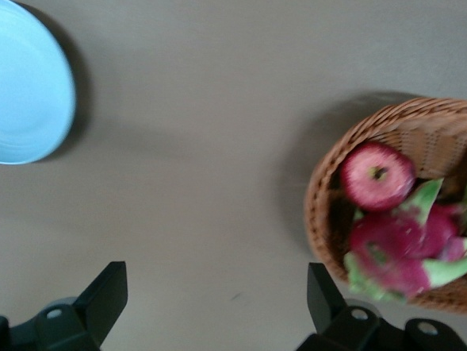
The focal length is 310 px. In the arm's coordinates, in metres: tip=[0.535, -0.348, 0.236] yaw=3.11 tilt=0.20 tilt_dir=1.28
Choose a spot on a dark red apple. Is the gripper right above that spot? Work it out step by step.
Dark red apple: at (377, 175)
Where the gripper would land: (237, 159)
Error right in the image ≈ 0.142 m
Error up in the image ≈ 0.006 m (measured parallel to the ground, though from here the point appears below the landing spot)
Image right, in the arm's axes = (cos(yaw), sin(yaw)) = (cos(3.11), sin(3.11)) = (-1.000, 0.032)
Image up, in the arm's axes = (-sin(yaw), cos(yaw)) = (-0.032, -1.000)
Move = error right × image right + error up × image up = 0.142 × (-1.000, 0.032) + 0.006 × (-0.032, -1.000) = (-0.142, -0.001) m
New position = tip + move = (0.535, -0.348) + (-0.142, -0.001) = (0.393, -0.349) m
Distance to move = √((-0.142)² + (-0.001)²) = 0.142 m
Lined up (within 0.02 m)? 0.142 ≥ 0.02, so no
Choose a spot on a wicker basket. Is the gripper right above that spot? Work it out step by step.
Wicker basket: at (434, 130)
Where the gripper would land: (237, 159)
Error right in the image ≈ 0.230 m
Error up in the image ≈ 0.038 m
Image right, in the arm's axes = (cos(yaw), sin(yaw)) = (cos(3.11), sin(3.11)) = (-1.000, 0.032)
Image up, in the arm's axes = (-sin(yaw), cos(yaw)) = (-0.032, -1.000)
Move = error right × image right + error up × image up = 0.230 × (-1.000, 0.032) + 0.038 × (-0.032, -1.000) = (-0.231, -0.031) m
New position = tip + move = (0.535, -0.348) + (-0.231, -0.031) = (0.304, -0.379) m
Distance to move = √((-0.231)² + (-0.031)²) = 0.233 m
Lined up (within 0.02 m)? 0.233 ≥ 0.02, so no
